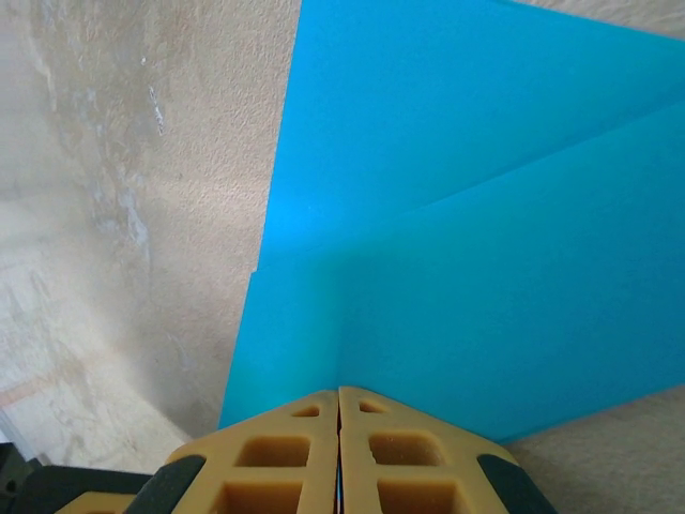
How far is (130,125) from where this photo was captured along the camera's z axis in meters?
0.12

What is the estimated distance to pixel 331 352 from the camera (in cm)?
8.8

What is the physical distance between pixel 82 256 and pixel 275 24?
146 mm

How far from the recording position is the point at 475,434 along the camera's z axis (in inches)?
2.75

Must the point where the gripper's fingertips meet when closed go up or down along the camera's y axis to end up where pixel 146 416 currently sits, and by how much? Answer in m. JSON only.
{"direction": "down", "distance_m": 0.037}

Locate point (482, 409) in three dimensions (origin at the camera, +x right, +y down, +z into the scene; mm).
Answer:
(23, 26, 69)

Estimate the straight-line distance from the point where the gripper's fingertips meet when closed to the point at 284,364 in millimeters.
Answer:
17

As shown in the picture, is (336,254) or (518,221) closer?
(518,221)

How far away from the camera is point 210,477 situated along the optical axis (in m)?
0.06

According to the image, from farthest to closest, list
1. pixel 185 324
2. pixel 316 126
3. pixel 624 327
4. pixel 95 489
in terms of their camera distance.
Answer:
pixel 185 324 → pixel 95 489 → pixel 316 126 → pixel 624 327

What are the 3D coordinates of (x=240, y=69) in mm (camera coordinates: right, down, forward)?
(-20, -37, 84)

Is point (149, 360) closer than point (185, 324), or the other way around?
point (185, 324)

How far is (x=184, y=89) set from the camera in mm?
98

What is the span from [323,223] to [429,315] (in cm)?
2.6

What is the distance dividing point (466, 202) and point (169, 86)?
79mm

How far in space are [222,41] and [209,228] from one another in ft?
0.15

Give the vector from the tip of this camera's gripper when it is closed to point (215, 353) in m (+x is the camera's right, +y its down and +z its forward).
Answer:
(-0.038, -0.004, 0.032)

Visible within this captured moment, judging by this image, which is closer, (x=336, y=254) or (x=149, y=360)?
(x=336, y=254)

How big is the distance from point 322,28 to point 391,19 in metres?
0.01

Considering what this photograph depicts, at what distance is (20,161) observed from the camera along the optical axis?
0.636 ft

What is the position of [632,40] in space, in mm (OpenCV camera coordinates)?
(32, -23, 45)

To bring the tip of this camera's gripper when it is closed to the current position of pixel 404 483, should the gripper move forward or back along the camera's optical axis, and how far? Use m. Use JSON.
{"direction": "back", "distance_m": 0.035}

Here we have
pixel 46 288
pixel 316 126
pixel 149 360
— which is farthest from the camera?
pixel 46 288

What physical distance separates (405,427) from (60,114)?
0.16m

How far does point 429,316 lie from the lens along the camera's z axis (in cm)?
7.2

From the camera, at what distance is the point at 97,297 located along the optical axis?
7.05 inches

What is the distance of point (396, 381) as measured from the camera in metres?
0.08
